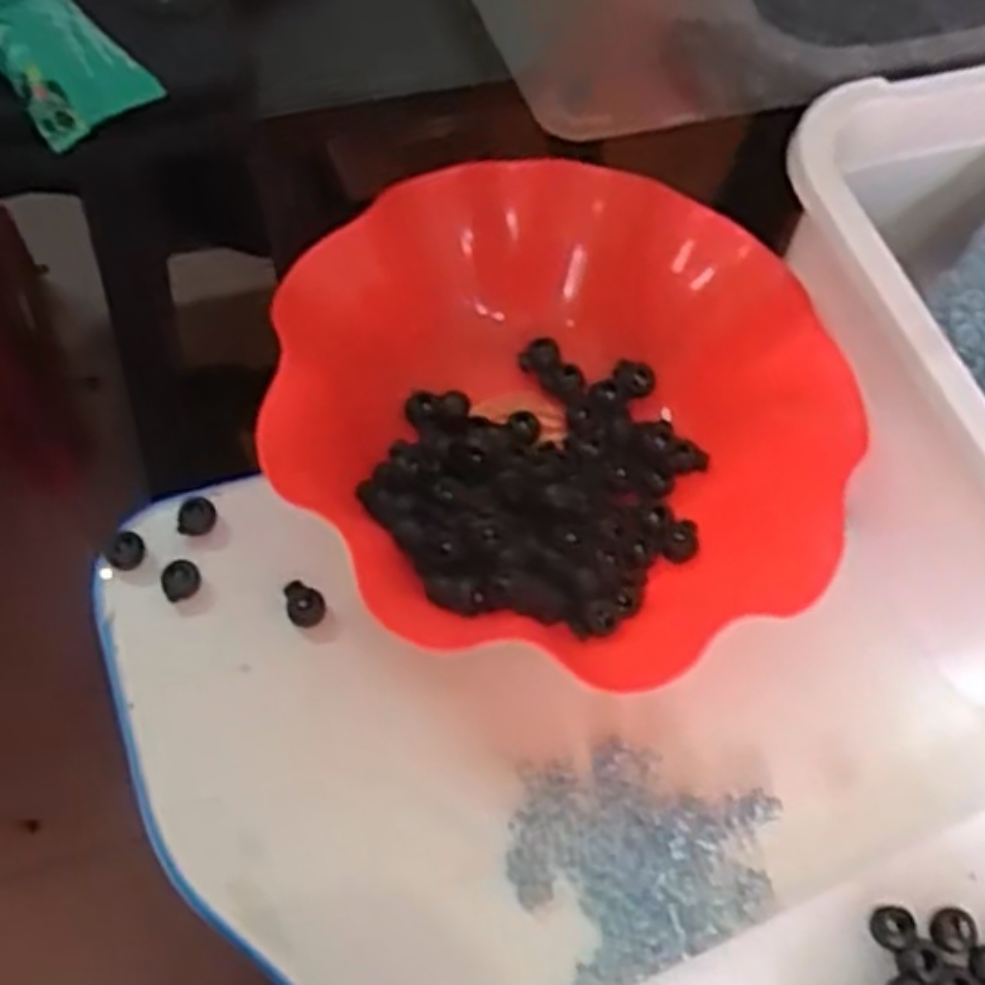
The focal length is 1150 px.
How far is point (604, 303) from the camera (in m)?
0.435
